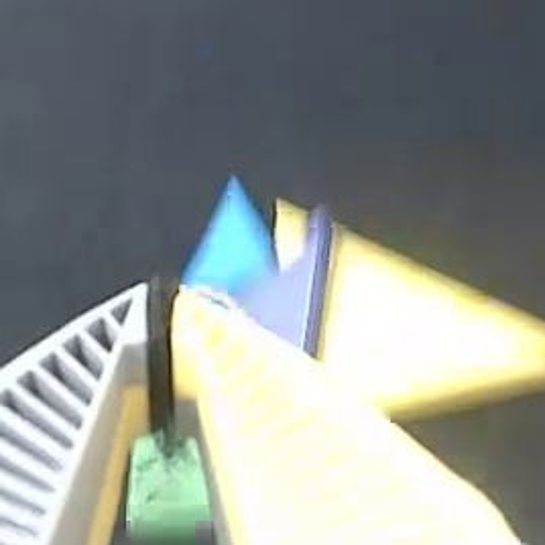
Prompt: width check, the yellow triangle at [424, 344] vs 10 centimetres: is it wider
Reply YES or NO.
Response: NO

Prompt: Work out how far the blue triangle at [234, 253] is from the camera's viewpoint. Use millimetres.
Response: around 298 millimetres

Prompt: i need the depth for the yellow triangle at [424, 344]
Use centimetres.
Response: around 26.6 centimetres

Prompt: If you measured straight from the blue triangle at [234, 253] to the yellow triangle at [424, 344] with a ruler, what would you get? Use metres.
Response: around 0.066 metres

